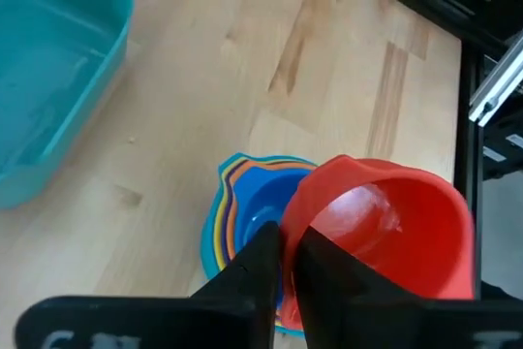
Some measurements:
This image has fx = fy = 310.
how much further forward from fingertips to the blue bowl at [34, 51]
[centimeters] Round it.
About 11 cm.
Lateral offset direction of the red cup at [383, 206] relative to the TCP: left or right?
Right.
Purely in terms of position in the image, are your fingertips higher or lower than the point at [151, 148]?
Lower.
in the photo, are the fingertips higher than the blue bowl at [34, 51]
No.
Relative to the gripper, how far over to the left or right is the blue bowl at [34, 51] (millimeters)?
Left 149 mm.
